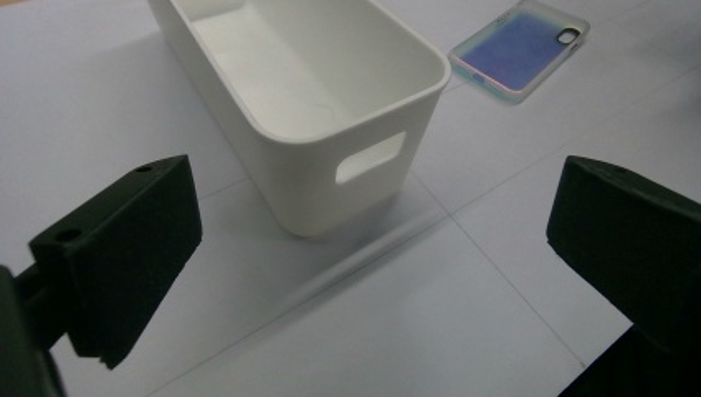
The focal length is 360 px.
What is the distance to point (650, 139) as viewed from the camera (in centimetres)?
28.0

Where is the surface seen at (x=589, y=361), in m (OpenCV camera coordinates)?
(0.126, 0.086, 0.188)

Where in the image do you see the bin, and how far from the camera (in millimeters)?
(306,100), 282 millimeters

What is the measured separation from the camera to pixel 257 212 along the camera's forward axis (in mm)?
226

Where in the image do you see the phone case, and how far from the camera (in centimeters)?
(521,48), 33.7 centimeters

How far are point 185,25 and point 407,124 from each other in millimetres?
118

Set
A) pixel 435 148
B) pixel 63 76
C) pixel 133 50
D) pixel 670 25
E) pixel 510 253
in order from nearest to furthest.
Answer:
pixel 510 253, pixel 435 148, pixel 63 76, pixel 133 50, pixel 670 25

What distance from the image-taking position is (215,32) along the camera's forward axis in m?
0.33

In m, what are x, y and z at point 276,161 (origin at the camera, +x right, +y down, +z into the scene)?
(-0.031, -0.016, 0.149)

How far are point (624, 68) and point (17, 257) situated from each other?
48.5 centimetres

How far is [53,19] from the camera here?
32.7cm

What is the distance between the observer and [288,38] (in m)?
0.31

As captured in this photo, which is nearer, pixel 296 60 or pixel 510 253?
pixel 510 253

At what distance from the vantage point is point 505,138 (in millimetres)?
273

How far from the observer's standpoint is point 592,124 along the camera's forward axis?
28.6cm

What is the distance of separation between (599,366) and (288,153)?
0.631 ft

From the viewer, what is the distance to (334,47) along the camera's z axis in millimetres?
249

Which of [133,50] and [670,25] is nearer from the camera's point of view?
[133,50]

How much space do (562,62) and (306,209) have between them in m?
0.29
